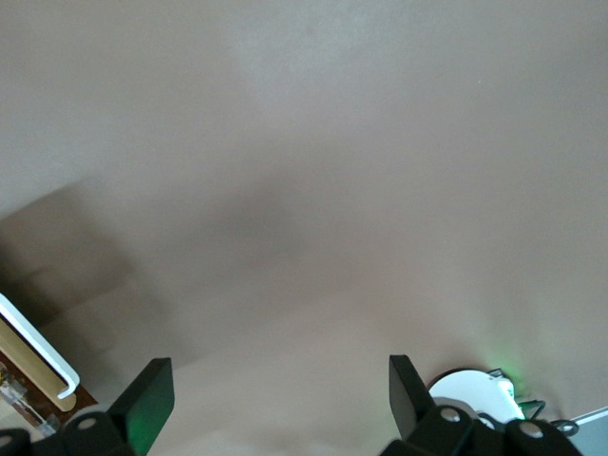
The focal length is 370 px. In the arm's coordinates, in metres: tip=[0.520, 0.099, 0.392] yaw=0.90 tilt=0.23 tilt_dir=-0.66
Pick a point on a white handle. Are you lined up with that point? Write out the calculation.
White handle: at (9, 311)
Spot straight below the gripper: (295, 179)
Gap right in the image ~ -0.340 m
Gap up in the image ~ -0.120 m
Image right, in the arm's axes = (cos(yaw), sin(yaw)) = (cos(0.90), sin(0.90)) = (0.622, 0.783)
Image up, in the arm's axes = (-sin(yaw), cos(yaw)) = (-0.783, 0.622)
Move = gap right * image right + gap up * image up = -0.340 * (0.622, 0.783) + (-0.120) * (-0.783, 0.622) = (-0.118, -0.341) m
Target = tip + move = (0.520, 0.099) + (-0.118, -0.341) = (0.402, -0.242) m
Distance to move = sqrt((-0.118)**2 + (-0.341)**2) = 0.361 m
Lined up (within 0.02 m)? 0.361 >= 0.02, so no
